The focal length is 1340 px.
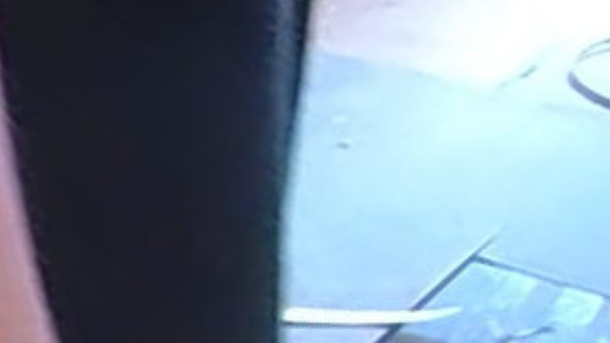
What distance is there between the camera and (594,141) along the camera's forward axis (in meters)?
1.552

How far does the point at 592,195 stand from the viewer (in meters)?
1.528

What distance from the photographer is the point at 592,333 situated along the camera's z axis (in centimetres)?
120.7

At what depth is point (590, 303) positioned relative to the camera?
125.0 centimetres

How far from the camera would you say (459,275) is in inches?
52.34

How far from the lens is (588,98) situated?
1704 millimetres

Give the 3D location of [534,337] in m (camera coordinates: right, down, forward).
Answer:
(0.205, 0.149, 1.196)

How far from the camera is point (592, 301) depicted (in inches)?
49.24

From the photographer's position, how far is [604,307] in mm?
1240

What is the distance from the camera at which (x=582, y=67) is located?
172.0 cm
